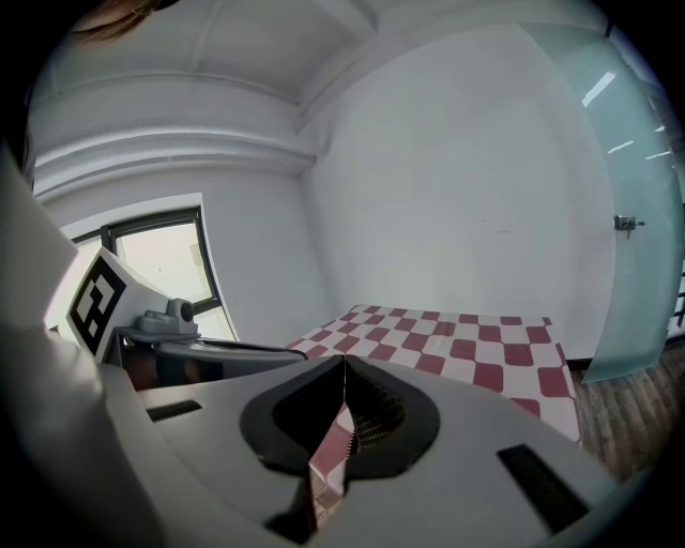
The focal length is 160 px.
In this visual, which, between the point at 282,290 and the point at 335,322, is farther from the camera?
the point at 282,290

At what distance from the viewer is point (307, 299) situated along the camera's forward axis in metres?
1.649

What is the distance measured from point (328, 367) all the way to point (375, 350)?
0.415 meters

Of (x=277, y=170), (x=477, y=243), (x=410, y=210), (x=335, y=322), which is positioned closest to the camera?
(x=335, y=322)

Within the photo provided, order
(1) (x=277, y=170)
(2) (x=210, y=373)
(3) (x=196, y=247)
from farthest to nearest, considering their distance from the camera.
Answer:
(1) (x=277, y=170) > (3) (x=196, y=247) > (2) (x=210, y=373)

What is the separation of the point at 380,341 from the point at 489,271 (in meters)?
0.861

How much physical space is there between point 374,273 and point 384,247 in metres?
0.245

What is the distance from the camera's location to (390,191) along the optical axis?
1075 millimetres

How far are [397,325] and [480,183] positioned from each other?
944mm

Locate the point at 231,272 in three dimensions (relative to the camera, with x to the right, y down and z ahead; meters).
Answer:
(-0.886, -0.012, 1.135)

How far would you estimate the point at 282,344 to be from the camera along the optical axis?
1404mm

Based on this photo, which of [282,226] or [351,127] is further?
[282,226]

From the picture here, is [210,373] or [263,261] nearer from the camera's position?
[210,373]

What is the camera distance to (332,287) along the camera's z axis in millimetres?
1744

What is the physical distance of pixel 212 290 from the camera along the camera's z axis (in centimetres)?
123.7

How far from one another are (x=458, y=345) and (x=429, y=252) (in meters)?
0.784

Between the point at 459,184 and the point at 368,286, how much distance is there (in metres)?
1.035

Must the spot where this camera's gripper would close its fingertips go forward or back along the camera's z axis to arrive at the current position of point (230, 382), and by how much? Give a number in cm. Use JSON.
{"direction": "back", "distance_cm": 5.2}

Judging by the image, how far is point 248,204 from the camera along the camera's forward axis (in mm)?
1239

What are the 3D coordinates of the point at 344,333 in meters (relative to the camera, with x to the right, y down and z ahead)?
(0.002, 0.227, 0.596)

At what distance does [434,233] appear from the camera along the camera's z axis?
0.968m

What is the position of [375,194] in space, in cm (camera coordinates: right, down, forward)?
(24.2, -61.0, 115.3)

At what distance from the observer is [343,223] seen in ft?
4.674

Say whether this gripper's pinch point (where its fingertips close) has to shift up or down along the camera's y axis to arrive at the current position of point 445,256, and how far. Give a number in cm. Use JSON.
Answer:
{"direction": "up", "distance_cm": 16.8}

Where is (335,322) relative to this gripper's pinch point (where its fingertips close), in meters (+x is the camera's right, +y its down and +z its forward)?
(-0.029, 0.166, 0.598)

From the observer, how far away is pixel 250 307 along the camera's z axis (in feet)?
4.039

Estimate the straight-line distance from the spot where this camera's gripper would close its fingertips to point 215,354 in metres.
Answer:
0.079
